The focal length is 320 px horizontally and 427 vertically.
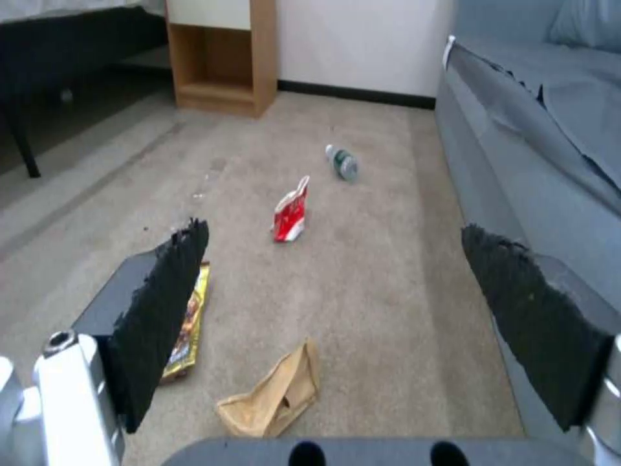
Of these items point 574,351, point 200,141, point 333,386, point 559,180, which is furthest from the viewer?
point 200,141

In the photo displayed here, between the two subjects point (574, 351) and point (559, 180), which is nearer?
point (574, 351)

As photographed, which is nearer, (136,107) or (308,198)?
(308,198)

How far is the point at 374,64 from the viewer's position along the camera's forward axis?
160.4 centimetres

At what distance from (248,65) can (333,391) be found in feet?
4.821

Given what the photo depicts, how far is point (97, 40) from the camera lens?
1.121m

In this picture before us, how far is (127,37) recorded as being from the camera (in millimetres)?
1263

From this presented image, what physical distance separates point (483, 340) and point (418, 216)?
1.188 ft

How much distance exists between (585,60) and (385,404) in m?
0.771

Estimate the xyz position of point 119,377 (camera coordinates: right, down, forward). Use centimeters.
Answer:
(-4.2, 2.3, 6.8)

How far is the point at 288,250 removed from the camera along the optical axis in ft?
2.544

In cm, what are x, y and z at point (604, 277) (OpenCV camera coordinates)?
(30.6, 3.4, 32.4)

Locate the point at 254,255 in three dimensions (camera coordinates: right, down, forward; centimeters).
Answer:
(-13.6, 3.8, 75.9)

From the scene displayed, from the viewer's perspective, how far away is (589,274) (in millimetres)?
344

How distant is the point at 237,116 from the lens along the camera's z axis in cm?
144.5

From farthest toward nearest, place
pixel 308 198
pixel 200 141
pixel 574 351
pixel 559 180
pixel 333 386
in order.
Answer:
1. pixel 200 141
2. pixel 308 198
3. pixel 333 386
4. pixel 559 180
5. pixel 574 351

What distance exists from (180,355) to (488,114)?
772mm

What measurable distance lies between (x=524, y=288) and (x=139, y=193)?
1.028m

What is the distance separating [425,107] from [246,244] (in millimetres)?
1248

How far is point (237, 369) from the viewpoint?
545 mm

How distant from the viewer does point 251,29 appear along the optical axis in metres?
1.284

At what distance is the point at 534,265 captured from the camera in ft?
0.296

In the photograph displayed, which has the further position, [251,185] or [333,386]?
[251,185]
